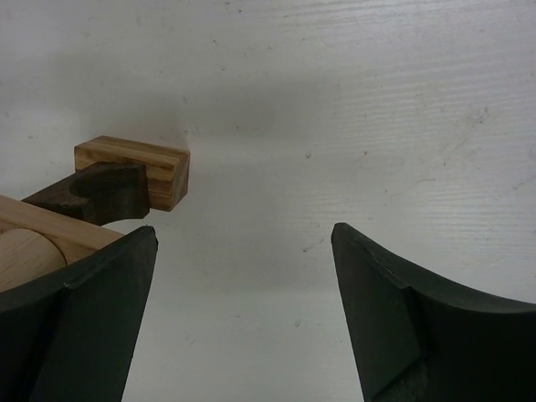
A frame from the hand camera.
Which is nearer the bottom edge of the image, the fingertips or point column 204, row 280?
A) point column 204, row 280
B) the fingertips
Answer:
A
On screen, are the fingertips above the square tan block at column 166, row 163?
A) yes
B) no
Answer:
B
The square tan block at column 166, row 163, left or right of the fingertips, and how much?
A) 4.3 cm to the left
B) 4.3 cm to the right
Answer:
A
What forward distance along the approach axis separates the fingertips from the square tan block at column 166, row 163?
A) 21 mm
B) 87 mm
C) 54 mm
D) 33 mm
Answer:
C
